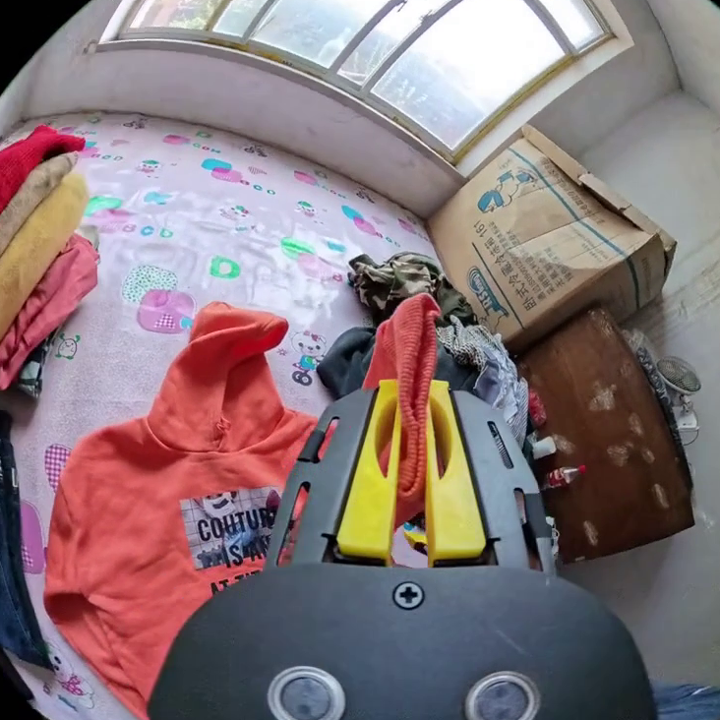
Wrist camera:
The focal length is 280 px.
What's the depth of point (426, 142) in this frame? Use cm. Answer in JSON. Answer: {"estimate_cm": 158.4}
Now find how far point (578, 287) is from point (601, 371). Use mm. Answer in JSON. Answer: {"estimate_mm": 386}
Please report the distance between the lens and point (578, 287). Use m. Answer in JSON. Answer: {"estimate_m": 0.945}
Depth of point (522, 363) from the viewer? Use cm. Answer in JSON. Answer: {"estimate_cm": 124.3}
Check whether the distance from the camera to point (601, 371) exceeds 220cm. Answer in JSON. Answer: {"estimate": false}
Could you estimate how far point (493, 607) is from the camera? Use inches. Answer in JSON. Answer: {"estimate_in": 1.4}
